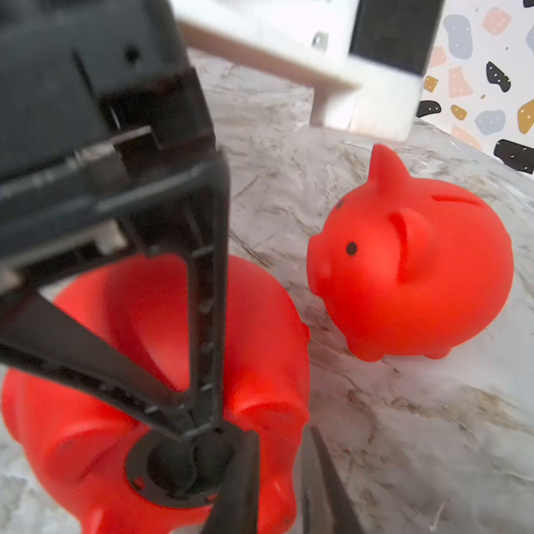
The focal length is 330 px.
To reach the red piggy bank at (411, 249), the hand has to go right.
In the pointing direction, the distance still to close between the jaws and the red piggy bank at (411, 249) is 7.4 centimetres.
To point straight at the red piggy bank at (411, 249), the robot's hand shifts in its camera picture up.
